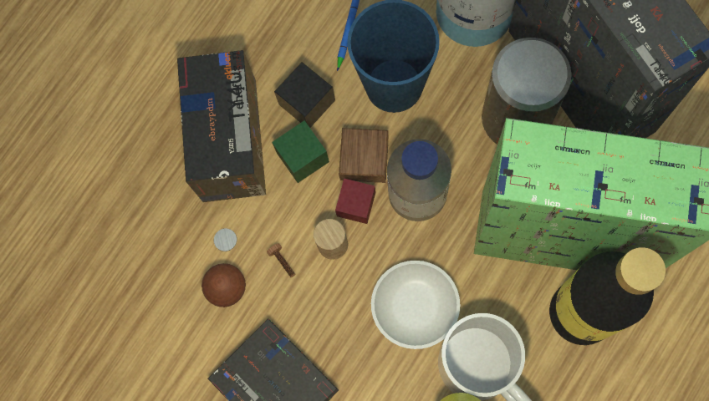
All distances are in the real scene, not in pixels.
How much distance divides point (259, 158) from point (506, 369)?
296mm

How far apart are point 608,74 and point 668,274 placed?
215 mm

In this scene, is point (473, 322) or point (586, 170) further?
point (473, 322)

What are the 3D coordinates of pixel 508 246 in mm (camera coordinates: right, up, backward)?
(134, -40, -850)

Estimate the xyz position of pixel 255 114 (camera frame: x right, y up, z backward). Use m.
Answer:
(-0.093, 0.081, -0.919)

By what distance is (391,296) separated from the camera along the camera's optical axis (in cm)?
89.7

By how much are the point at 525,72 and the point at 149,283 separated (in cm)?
39.5

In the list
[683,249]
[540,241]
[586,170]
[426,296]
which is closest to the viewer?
[586,170]

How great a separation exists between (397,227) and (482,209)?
8.7cm

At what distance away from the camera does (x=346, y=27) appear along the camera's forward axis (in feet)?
3.149

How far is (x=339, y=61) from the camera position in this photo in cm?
95.3

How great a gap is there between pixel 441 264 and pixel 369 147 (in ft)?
0.417

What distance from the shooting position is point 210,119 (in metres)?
0.868

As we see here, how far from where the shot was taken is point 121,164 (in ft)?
3.099

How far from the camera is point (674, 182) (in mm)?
694

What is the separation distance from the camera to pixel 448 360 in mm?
882

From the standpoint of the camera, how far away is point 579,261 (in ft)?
2.823

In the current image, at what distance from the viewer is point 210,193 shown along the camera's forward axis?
0.902 meters

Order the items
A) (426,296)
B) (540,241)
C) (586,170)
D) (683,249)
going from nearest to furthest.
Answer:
(586,170) < (683,249) < (540,241) < (426,296)

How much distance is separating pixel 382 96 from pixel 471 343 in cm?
23.7

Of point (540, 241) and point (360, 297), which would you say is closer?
point (540, 241)

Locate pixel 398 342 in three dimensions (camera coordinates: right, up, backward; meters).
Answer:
(0.039, -0.127, -0.873)
